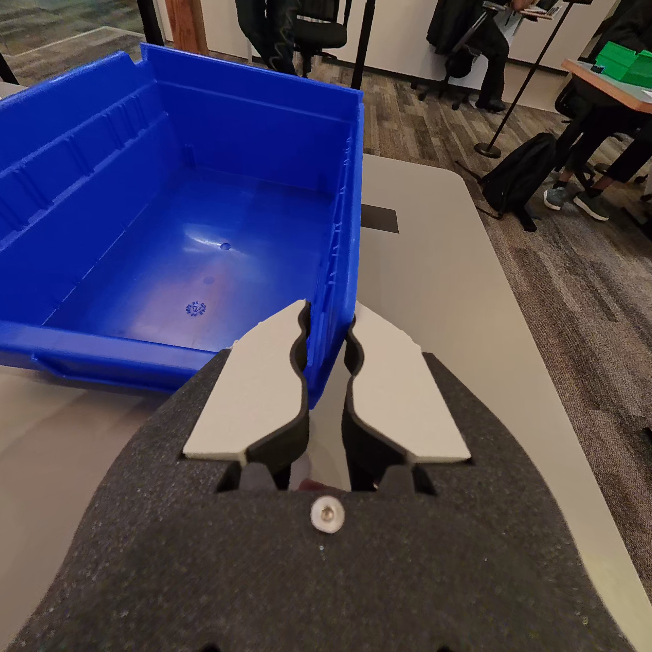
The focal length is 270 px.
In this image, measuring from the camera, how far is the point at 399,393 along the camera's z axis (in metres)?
0.078

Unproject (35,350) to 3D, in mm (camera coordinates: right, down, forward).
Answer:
(-133, 11, 126)

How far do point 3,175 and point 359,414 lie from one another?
24.1 cm

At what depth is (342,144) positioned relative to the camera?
0.975ft

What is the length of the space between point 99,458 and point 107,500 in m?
0.135

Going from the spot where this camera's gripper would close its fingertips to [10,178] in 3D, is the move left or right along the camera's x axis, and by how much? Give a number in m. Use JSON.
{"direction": "left", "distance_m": 0.187}

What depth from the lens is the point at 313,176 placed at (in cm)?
32.5

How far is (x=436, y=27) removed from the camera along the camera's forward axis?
2704mm

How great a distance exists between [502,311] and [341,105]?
258 mm

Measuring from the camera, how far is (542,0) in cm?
262.2

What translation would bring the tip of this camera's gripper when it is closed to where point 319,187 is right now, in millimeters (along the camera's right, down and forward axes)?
(-9, -158, 191)

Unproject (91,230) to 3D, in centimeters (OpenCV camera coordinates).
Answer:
(-18.7, -7.6, 21.8)

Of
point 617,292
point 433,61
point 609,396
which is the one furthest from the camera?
point 433,61

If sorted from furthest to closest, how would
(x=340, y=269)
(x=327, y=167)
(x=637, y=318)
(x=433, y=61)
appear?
(x=433, y=61) → (x=637, y=318) → (x=327, y=167) → (x=340, y=269)

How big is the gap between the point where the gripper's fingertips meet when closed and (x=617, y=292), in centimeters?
217.4

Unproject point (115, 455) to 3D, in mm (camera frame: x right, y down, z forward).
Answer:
(-119, 73, 154)

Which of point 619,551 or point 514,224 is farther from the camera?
point 514,224

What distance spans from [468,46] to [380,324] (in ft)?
13.290

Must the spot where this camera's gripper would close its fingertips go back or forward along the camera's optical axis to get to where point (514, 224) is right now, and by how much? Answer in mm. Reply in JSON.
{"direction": "forward", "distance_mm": 1660}

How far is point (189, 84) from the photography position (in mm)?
269

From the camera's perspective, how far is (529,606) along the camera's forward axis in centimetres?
4.0

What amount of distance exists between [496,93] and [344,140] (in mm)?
4112

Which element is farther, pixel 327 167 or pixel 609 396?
pixel 609 396

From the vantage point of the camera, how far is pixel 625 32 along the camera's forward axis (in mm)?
1541

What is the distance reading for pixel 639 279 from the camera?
1.648 meters

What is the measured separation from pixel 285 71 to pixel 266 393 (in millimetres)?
2366
